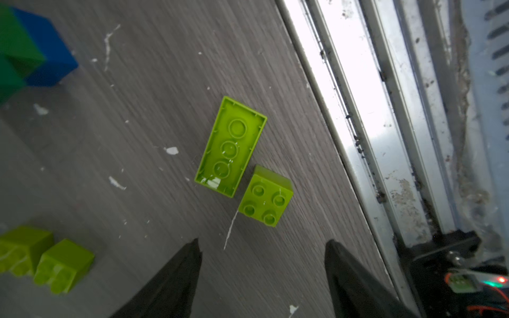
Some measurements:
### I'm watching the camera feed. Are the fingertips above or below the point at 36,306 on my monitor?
above

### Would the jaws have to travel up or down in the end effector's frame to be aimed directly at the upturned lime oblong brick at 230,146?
up

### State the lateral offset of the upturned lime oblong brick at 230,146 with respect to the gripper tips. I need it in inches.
0.8 inches to the left

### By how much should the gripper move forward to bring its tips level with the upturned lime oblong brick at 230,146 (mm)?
57 millimetres

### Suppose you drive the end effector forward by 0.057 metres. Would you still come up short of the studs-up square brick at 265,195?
nope

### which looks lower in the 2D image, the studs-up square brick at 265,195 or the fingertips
the fingertips

